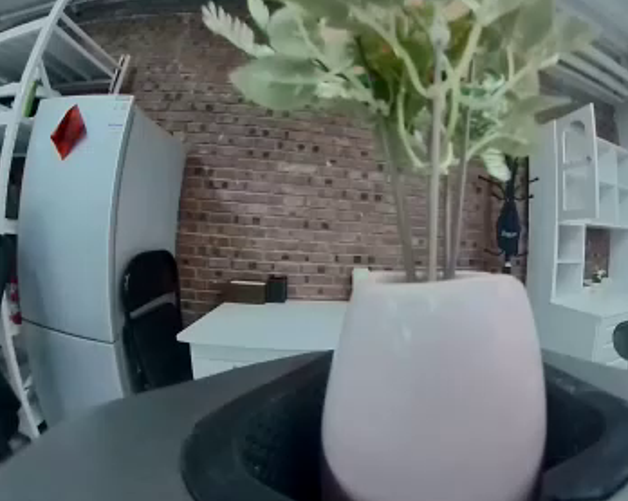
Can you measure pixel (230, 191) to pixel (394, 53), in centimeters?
151.8 centimeters

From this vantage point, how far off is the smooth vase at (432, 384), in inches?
2.7 inches

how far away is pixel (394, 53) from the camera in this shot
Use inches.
3.2 inches

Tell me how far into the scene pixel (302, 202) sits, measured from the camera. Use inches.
58.8 inches

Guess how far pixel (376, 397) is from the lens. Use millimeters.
76 millimeters

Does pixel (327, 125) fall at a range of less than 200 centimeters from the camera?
yep

